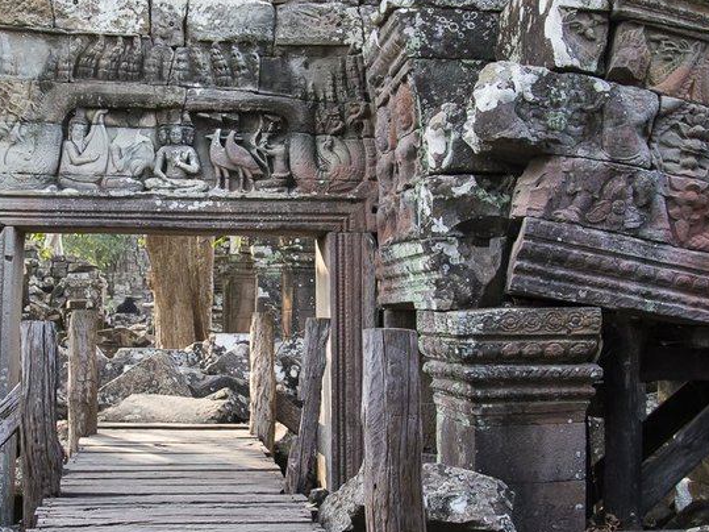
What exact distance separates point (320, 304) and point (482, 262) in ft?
9.17

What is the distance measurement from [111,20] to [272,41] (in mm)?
1089

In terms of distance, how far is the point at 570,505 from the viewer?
555 centimetres

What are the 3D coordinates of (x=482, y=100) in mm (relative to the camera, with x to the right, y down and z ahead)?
(588, -770, 5279)

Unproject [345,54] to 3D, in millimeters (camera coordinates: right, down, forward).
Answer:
(-71, -1429, 7567)

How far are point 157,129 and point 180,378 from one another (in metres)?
5.18

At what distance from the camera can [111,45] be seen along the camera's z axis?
7254 millimetres

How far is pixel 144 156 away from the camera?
7.42 m

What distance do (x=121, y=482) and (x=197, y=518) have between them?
1246 mm

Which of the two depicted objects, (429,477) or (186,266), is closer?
(429,477)

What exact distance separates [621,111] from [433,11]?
1.38 m

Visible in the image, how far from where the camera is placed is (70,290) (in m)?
20.2

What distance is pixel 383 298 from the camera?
23.6ft

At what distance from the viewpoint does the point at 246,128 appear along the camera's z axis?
25.1ft

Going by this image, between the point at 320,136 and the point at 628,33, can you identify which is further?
the point at 320,136

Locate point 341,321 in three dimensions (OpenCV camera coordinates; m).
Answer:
(-0.10, 0.38, 7.59)

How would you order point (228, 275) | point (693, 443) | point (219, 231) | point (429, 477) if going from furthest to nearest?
point (228, 275), point (219, 231), point (693, 443), point (429, 477)

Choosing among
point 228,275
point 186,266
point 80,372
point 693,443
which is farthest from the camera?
point 228,275

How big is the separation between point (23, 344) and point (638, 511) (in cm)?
374

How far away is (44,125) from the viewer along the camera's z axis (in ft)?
23.8

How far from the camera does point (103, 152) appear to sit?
734 centimetres

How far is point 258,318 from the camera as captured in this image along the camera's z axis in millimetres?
8797

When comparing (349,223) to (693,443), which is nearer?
(693,443)
